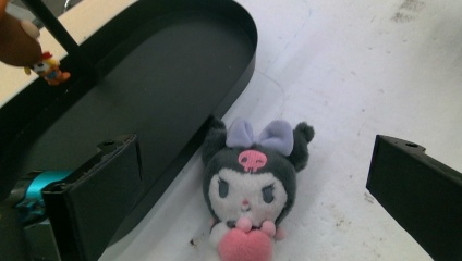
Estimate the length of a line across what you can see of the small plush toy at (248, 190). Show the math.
Real size ≈ 6.1 cm
Endpoints: (203, 189), (294, 191)
Size in the image = √((294 - 203)² + (191 - 189)²) = 91 px
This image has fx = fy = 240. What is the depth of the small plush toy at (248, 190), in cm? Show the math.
Distance from the camera = focal length × real size / size in the image = 240 × 6.1 / 91 = 16.1 cm
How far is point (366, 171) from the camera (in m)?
0.201
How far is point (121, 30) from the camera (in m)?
0.254
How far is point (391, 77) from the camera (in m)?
0.242
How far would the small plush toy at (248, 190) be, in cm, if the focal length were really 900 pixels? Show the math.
Distance from the camera = focal length × real size / size in the image = 900 × 6.1 / 91 = 60.3 cm
